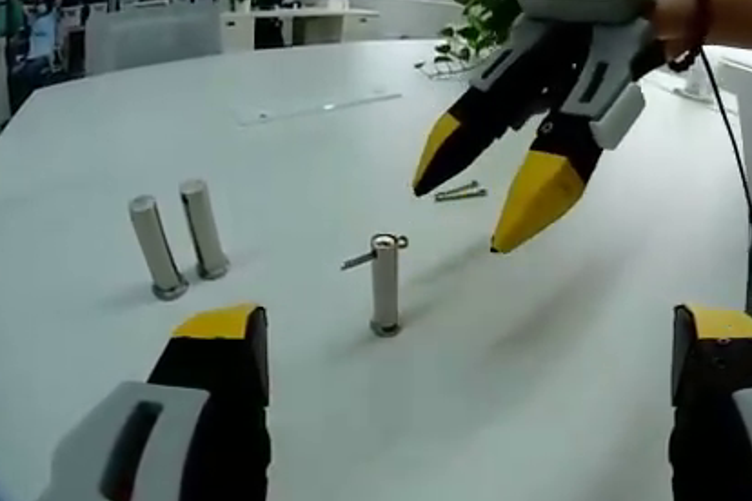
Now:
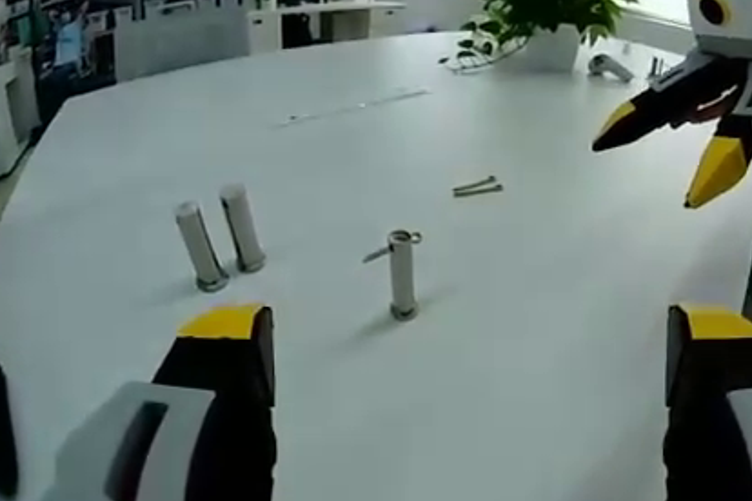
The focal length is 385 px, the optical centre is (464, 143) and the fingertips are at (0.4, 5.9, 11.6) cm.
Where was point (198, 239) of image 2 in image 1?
[155, 240]
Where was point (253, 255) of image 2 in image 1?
[215, 259]
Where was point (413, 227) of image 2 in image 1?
[397, 232]
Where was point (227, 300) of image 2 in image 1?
[212, 302]
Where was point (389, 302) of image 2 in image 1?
[370, 316]
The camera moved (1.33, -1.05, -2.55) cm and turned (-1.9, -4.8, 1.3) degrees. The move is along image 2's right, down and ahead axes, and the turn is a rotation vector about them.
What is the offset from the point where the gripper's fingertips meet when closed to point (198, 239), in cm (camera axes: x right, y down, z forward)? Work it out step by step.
In image 1: (155, 240)
Lens distortion: too large to triangulate
Depth by eye ≈ 20.8 cm
Right of the camera ≈ -17.9 cm
Down from the camera ≈ 6.5 cm
Offset = (right, down, depth) - fingertips = (-17.9, 6.5, 20.8) - (0.4, 5.9, 11.6) = (-18.3, 0.6, 9.2) cm
Would closing now pinch that exact spot? no
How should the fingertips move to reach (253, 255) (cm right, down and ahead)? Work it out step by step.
In image 1: (215, 259)
Lens distortion: too large to triangulate
Depth by eye ≈ 24.7 cm
Right of the camera ≈ -15.7 cm
Down from the camera ≈ 8.3 cm
Offset = (right, down, depth) - fingertips = (-15.7, 8.3, 24.7) - (0.4, 5.9, 11.6) = (-16.1, 2.4, 13.1) cm
Would closing now pinch that exact spot? no
